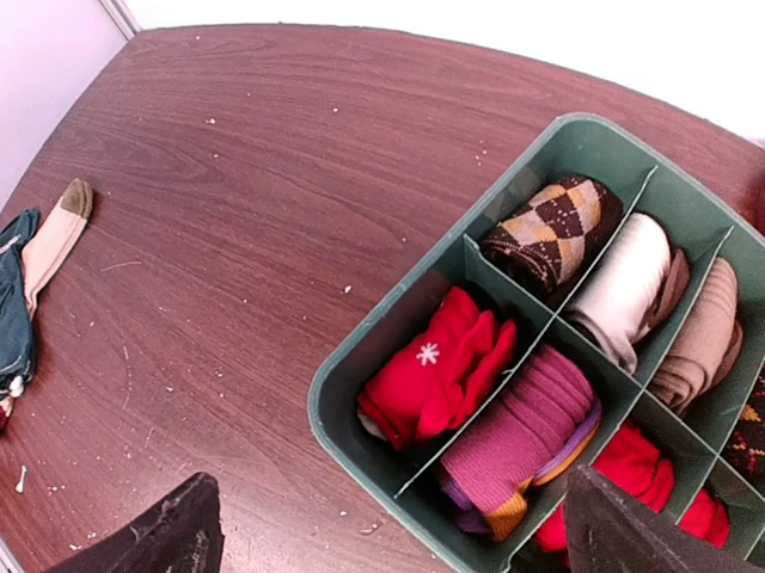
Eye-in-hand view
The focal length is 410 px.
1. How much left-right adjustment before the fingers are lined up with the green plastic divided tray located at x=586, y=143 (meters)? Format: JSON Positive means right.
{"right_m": 0.119}
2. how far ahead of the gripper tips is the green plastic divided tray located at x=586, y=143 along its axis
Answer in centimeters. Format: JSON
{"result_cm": 17.1}
